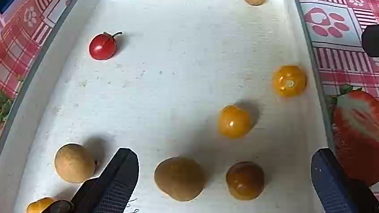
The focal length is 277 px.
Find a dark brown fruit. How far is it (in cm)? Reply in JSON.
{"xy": [245, 180], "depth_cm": 14.4}
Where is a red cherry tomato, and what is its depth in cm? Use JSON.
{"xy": [102, 45], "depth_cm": 21.2}
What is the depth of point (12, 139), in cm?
14.9
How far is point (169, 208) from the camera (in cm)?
14.9
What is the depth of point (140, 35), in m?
0.242
